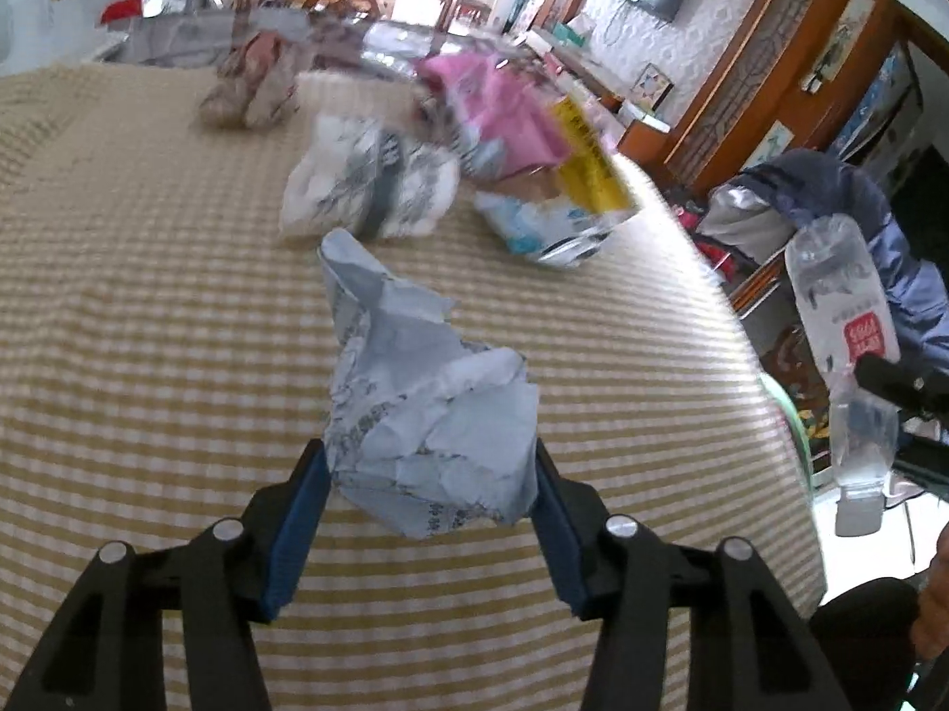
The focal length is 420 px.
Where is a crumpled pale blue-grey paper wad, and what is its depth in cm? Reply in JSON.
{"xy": [423, 392], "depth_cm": 10.0}
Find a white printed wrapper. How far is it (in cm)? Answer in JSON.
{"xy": [362, 185], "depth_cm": 19.3}
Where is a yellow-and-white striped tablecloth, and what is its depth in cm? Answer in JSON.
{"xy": [91, 358], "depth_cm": 14.0}
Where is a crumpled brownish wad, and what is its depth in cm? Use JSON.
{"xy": [254, 87], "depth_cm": 22.4}
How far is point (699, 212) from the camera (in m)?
1.844
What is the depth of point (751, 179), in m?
0.538
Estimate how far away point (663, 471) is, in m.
0.192
